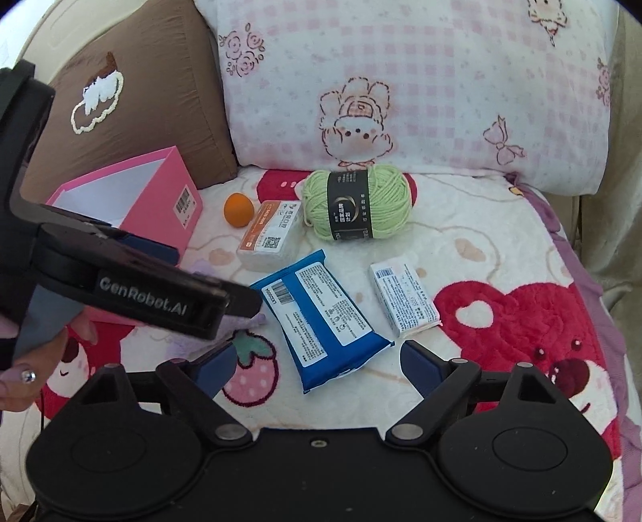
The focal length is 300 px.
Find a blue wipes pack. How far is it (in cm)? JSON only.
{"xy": [321, 317], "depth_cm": 26.2}
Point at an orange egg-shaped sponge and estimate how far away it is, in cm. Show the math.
Location: (238, 209)
Endpoints: (228, 223), (248, 197)
Span in pixels = sqrt((248 - 228)^2 + (223 - 197)^2) = 33 px
Real span ≈ 4.1 cm
Distance = focal length * real span / span in pixels = 300 * 4.1 / 33 = 37.3 cm
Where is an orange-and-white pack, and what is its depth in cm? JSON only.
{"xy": [270, 236], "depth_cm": 31.7}
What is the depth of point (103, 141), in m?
0.359
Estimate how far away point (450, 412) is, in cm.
6.4
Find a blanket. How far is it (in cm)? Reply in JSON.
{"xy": [502, 240], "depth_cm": 29.9}
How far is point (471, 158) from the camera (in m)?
0.364
